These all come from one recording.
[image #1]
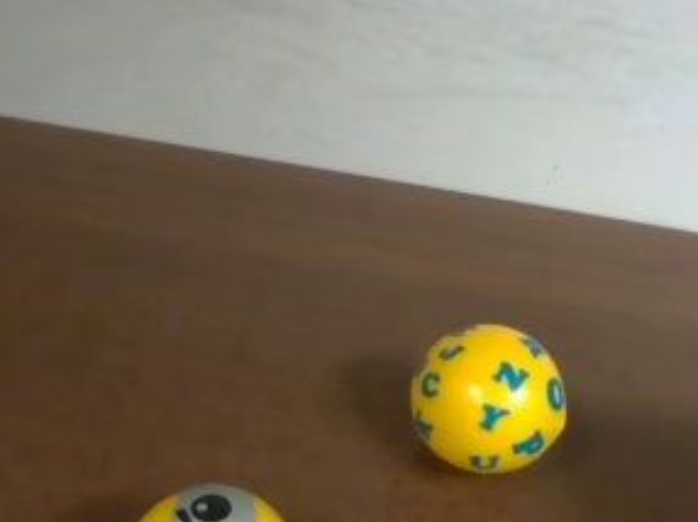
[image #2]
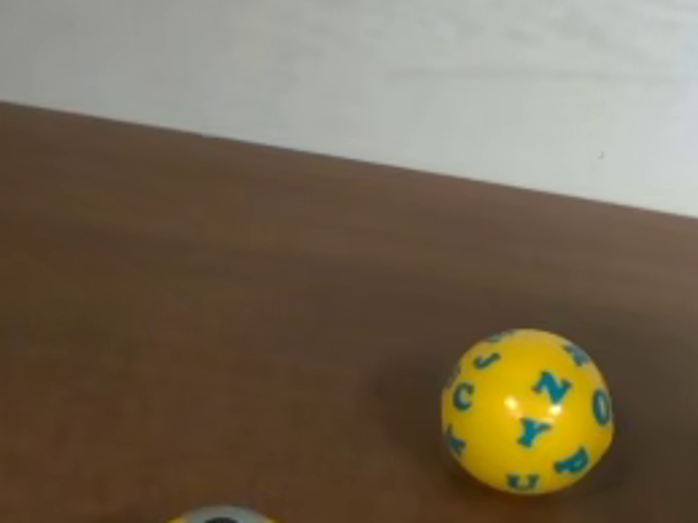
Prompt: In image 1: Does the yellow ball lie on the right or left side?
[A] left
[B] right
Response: [B] right

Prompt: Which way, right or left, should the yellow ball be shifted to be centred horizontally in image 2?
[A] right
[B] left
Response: [B] left

